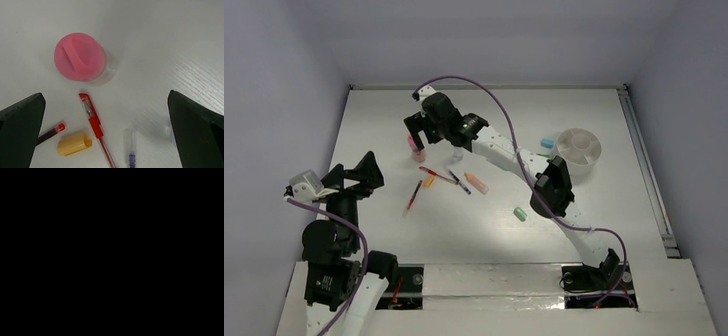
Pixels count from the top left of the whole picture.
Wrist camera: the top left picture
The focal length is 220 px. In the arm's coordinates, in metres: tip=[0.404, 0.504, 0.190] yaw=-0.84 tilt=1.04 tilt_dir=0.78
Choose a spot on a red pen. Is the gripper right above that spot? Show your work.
Red pen: at (101, 135)
Spot straight below the gripper: (120, 100)
Error right in the image ≈ -0.026 m
Error up in the image ≈ -0.047 m
Image right, in the arm's axes = (cos(yaw), sin(yaw)) = (cos(-0.84), sin(-0.84)) = (0.667, -0.745)
Image up, in the arm's axes = (-sin(yaw), cos(yaw)) = (0.745, 0.667)
Move = error right × image right + error up × image up = -0.026 × (0.667, -0.745) + (-0.047) × (0.745, 0.667) = (-0.052, -0.012) m
New position = tip + move = (0.404, 0.504) + (-0.052, -0.012) = (0.352, 0.492) m
Distance to move = √((-0.052)² + (-0.012)²) = 0.053 m
Lined up (within 0.02 m)? 0.053 ≥ 0.02, so no
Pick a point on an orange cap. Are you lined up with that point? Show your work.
Orange cap: at (74, 143)
Spot straight below the gripper: (120, 100)
Error right in the image ≈ -0.061 m
Error up in the image ≈ -0.056 m
Image right, in the arm's axes = (cos(yaw), sin(yaw)) = (cos(-0.84), sin(-0.84)) = (0.667, -0.745)
Image up, in the arm's axes = (-sin(yaw), cos(yaw)) = (0.745, 0.667)
Move = error right × image right + error up × image up = -0.061 × (0.667, -0.745) + (-0.056) × (0.745, 0.667) = (-0.082, 0.008) m
New position = tip + move = (0.404, 0.504) + (-0.082, 0.008) = (0.322, 0.512) m
Distance to move = √((-0.082)² + 0.008²) = 0.082 m
Lined up (within 0.02 m)? 0.082 ≥ 0.02, so no
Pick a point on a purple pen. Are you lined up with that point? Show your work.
Purple pen: at (132, 166)
Spot straight below the gripper: (120, 100)
Error right in the image ≈ 0.013 m
Error up in the image ≈ -0.087 m
Image right, in the arm's axes = (cos(yaw), sin(yaw)) = (cos(-0.84), sin(-0.84)) = (0.667, -0.745)
Image up, in the arm's axes = (-sin(yaw), cos(yaw)) = (0.745, 0.667)
Move = error right × image right + error up × image up = 0.013 × (0.667, -0.745) + (-0.087) × (0.745, 0.667) = (-0.056, -0.068) m
New position = tip + move = (0.404, 0.504) + (-0.056, -0.068) = (0.348, 0.436) m
Distance to move = √((-0.056)² + (-0.068)²) = 0.088 m
Lined up (within 0.02 m)? 0.088 ≥ 0.02, so no
